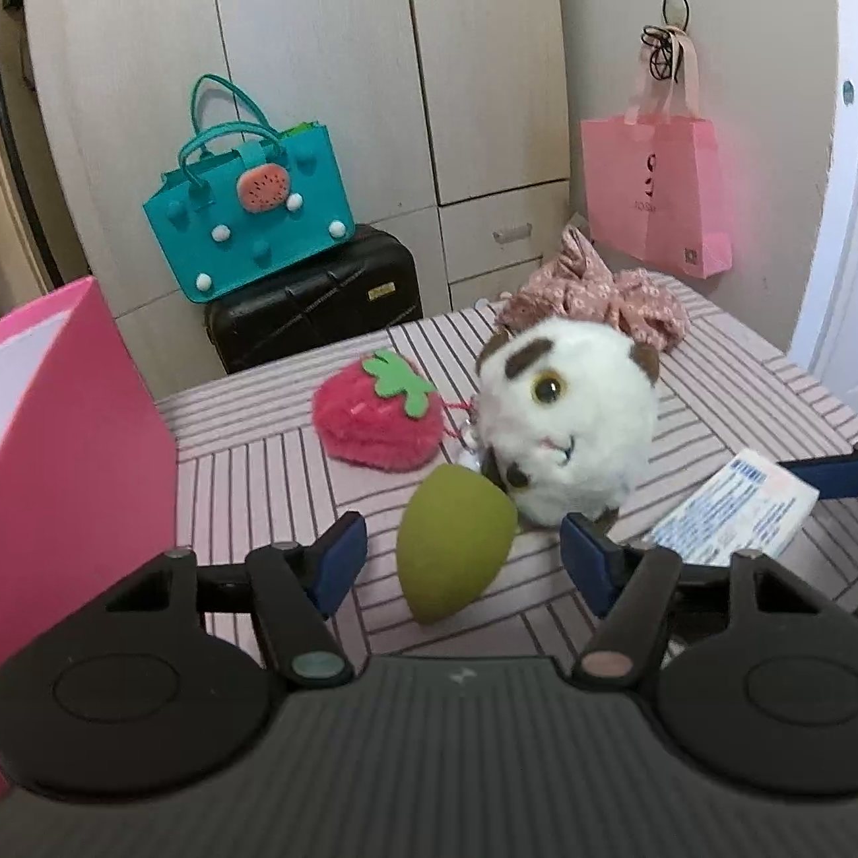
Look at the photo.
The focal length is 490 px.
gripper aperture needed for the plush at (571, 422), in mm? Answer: about 64 mm
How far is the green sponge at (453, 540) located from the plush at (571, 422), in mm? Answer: about 54 mm
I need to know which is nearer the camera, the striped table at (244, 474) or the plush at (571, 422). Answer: the plush
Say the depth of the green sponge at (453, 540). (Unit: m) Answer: about 0.158 m
